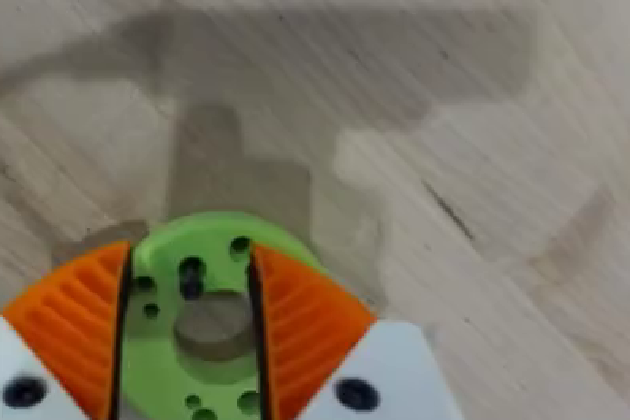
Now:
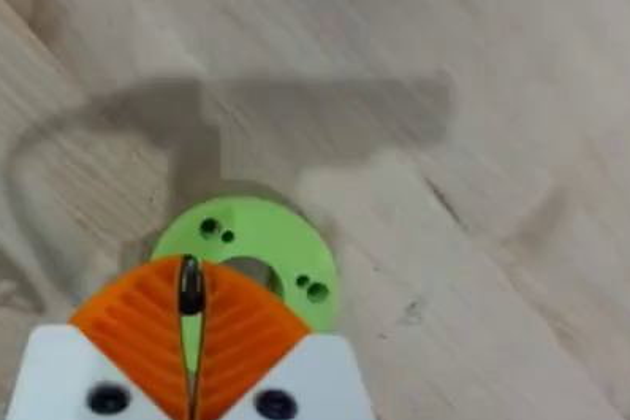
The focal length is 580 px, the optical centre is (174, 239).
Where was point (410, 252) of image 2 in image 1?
[412, 279]
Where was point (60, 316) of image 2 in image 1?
out of view
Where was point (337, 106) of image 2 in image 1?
[312, 105]
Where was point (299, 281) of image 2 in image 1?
hidden
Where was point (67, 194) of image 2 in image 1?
out of view
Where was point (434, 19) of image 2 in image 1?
out of view
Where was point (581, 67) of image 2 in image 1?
[629, 37]
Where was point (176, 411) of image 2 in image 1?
on the gripper
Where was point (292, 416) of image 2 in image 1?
on the gripper
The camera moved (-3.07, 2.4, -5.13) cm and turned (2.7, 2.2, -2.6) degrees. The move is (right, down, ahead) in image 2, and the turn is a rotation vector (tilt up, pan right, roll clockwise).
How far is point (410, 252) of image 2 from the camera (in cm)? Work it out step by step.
Match in image 1: (412, 279)
Lens distortion: small
Corrected for the turn = (412, 279) rotated by (-2.7, -2.2, 2.6) degrees = (385, 316)
Disparity in y = 316 − 252 = 64 px
Pixels from centre = 316 − 239 = 77 px
Depth = (focal length × move down − pixels from centre × move ahead) ÷ disparity = (580 × 2.4 − 77 × (-5.13)) ÷ 64 = (1392 − (-395.01)) ÷ 64 = 1787.01 ÷ 64 = 27.9 cm
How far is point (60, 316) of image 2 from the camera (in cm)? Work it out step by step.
Match in image 1: out of view, so can't triangulate
Depth by eye ≈ 28.6 cm
